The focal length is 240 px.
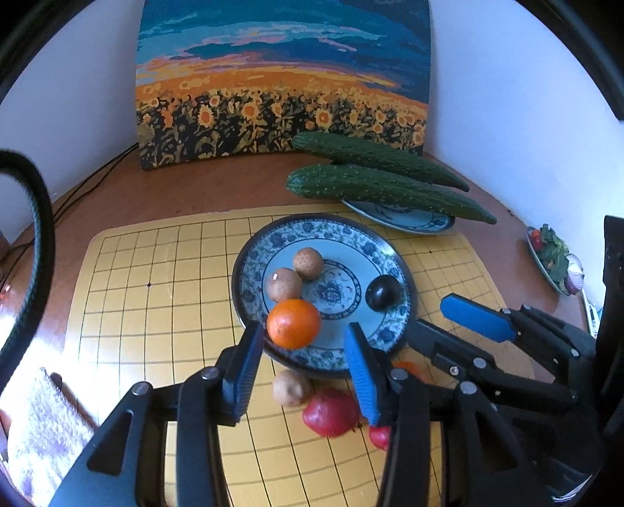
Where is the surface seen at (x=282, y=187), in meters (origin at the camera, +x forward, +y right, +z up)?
(0.278, -0.024, 0.095)

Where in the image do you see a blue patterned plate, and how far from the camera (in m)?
(386, 250), 0.214 m

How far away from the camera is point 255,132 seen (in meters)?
0.300

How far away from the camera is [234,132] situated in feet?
0.952

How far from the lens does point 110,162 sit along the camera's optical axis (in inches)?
10.49

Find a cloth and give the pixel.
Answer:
[43,425]

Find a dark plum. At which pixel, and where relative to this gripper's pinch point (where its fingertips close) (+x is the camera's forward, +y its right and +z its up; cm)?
(382,293), offset (4.0, 6.0, 1.4)

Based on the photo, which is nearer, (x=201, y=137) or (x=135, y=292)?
(x=135, y=292)

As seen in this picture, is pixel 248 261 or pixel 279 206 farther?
pixel 279 206

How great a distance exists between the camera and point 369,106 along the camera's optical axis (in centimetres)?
31.8

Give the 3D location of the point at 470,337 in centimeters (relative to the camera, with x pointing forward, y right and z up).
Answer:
(18.3, 16.3, -7.0)

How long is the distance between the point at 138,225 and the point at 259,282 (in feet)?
0.505

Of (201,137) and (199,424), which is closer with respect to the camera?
(199,424)

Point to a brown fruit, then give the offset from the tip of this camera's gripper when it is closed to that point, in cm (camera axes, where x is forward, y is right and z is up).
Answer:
[291,388], offset (-0.5, -0.6, -3.7)

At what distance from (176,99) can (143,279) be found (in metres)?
0.247

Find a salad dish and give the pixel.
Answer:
(550, 254)

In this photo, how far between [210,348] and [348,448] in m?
0.119

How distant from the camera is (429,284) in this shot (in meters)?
0.214

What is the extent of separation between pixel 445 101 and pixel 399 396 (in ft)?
1.811

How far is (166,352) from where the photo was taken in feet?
0.474

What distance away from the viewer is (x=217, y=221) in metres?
0.226

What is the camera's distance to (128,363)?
0.433ft

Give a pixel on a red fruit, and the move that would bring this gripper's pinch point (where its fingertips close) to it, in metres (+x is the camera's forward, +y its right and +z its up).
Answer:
(332, 412), offset (-0.016, 0.017, -0.046)
